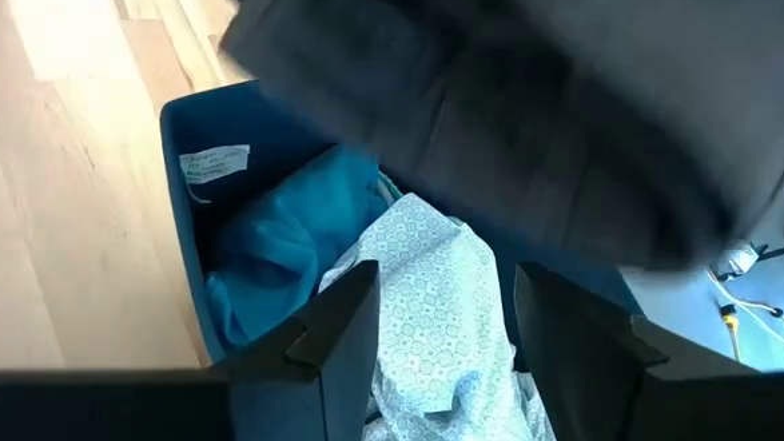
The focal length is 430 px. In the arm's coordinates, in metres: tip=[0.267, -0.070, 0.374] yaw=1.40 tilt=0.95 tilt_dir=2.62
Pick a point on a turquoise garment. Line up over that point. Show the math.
Turquoise garment: pixel (289, 237)
Spot straight below the gripper: (239, 408)
Error right in the image ≈ -0.010 m (as if seen from straight overhead; perspective puts the point's pixel right of the landing spot)
Error up in the image ≈ 0.097 m
Image right, in the arm's axes = (cos(yaw), sin(yaw)) = (cos(1.40), sin(1.40)) = (0.170, 0.985)
Image up, in the arm's axes = (-sin(yaw), cos(yaw)) = (-0.985, 0.170)
Move = error right × image right + error up × image up = -0.010 × (0.170, 0.985) + 0.097 × (-0.985, 0.170) = (-0.097, 0.007) m
Goal = tip + move = (0.267, -0.070) + (-0.097, 0.007) = (0.170, -0.063) m
Length of the move = √((-0.097)² + 0.007²) = 0.097 m
Lined up before the move (within 0.02 m)? 0.097 ≥ 0.02, so no
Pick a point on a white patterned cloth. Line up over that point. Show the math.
White patterned cloth: pixel (454, 405)
Spot straight below the gripper: (239, 408)
Error right in the image ≈ 0.082 m
Error up in the image ≈ -0.014 m
Image right, in the arm's axes = (cos(yaw), sin(yaw)) = (cos(1.40), sin(1.40)) = (0.170, 0.985)
Image up, in the arm's axes = (-sin(yaw), cos(yaw)) = (-0.985, 0.170)
Move = error right × image right + error up × image up = 0.082 × (0.170, 0.985) + (-0.014) × (-0.985, 0.170) = (0.028, 0.078) m
Goal = tip + move = (0.267, -0.070) + (0.028, 0.078) = (0.295, 0.008) m
Length of the move = √(0.028² + 0.078²) = 0.083 m
Lined up before the move (within 0.02 m)? 0.083 ≥ 0.02, so no
